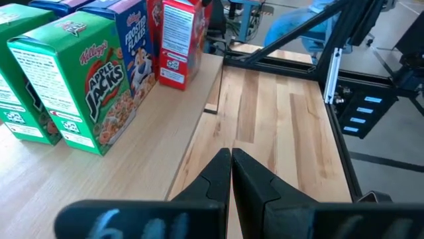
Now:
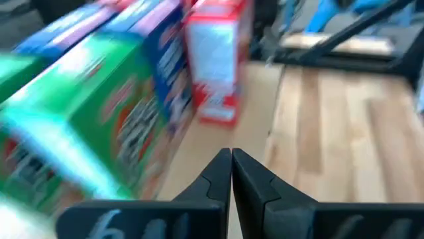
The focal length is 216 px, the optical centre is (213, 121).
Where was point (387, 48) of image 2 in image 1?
[306, 58]
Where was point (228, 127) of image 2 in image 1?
[182, 89]
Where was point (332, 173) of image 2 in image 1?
[261, 141]
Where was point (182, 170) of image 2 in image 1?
[146, 112]
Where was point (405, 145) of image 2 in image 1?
[312, 124]
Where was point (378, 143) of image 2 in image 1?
[295, 123]
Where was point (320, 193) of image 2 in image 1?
[251, 154]
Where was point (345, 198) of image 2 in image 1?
[268, 158]
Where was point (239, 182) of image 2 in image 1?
on the gripper
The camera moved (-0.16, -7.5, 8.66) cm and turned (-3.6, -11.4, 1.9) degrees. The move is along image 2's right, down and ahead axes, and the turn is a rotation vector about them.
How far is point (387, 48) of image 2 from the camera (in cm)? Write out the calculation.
In image 1: (306, 58)
Lens distortion: small
Without the rotation = (306, 58) rotated by (3.6, 11.4, -1.9) degrees = (363, 30)
Parallax in x = 363 − 387 = -24 px
Pixels from centre = 363 − 213 = 150 px
Depth = (focal length × move right − pixels from centre × move ahead) / parallax = (216 × (-0.16) − 150 × 8.66) / (-24) = (-34.56 − 1299) / (-24) = -1333.56 / (-24) = 55.6 cm
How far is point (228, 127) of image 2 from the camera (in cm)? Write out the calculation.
In image 1: (182, 89)
Lens distortion: small
Without the rotation = (182, 89) rotated by (3.6, 11.4, -1.9) degrees = (224, 76)
Parallax in y = 76 − 127 = -51 px
Pixels from centre = 76 − 121 = -45 px
Depth = (focal length × move down − pixels from centre × move ahead) / parallax = (216 × (-7.5) − (-45) × 8.66) / (-51) = (-1620 − (-389.7)) / (-51) = -1230.3 / (-51) = 24.1 cm
